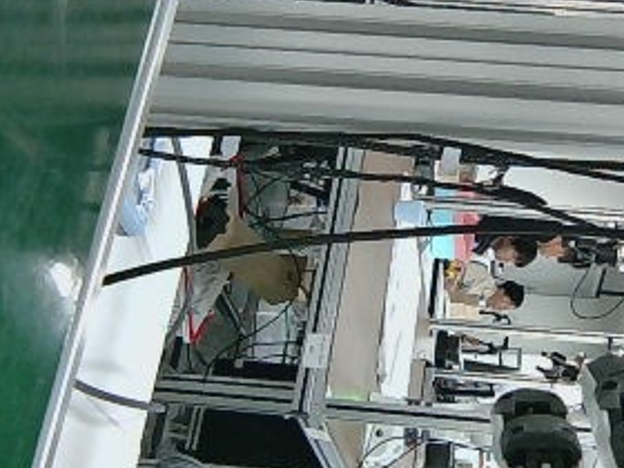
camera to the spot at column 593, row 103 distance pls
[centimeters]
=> 45.6 centimeters
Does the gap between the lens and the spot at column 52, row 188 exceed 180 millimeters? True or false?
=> true
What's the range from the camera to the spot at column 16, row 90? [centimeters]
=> 24.4 centimeters
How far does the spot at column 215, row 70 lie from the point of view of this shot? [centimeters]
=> 48.9 centimeters
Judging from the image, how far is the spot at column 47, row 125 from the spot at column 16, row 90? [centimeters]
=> 1.9 centimeters
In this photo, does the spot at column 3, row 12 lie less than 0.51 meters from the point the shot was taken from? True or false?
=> true
